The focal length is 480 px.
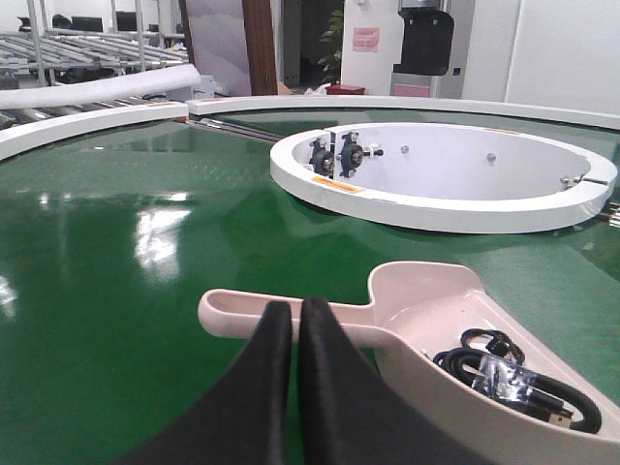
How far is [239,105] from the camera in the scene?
1.49 m

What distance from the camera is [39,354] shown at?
14.97 inches

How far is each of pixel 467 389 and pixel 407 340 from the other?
13.6cm

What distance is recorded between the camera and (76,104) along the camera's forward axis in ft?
5.23

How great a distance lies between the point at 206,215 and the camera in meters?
0.66

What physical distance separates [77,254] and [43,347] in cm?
17.3

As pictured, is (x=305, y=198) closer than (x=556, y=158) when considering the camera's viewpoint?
Yes

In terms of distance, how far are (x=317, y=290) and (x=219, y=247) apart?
0.15m

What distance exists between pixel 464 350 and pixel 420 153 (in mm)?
867

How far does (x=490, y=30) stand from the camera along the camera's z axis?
3487 millimetres

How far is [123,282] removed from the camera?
48.6 cm

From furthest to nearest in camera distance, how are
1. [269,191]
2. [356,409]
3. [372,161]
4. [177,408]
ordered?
[372,161] → [269,191] → [177,408] → [356,409]

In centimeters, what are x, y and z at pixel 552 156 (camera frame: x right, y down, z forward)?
(51.2, -10.9, 96.6)

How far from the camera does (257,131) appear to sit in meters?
1.24

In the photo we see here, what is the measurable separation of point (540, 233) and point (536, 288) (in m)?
0.15

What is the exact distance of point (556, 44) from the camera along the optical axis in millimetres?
3248

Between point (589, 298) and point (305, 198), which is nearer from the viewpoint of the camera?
point (589, 298)

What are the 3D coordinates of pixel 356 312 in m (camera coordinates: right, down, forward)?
(0.039, 0.068, 0.322)

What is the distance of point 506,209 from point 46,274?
540mm

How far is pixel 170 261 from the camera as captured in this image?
53.1 cm

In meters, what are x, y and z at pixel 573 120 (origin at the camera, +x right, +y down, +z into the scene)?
(0.829, -0.271, 1.445)

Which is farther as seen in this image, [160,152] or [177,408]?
[160,152]

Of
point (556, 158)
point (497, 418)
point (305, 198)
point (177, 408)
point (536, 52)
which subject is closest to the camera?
point (497, 418)
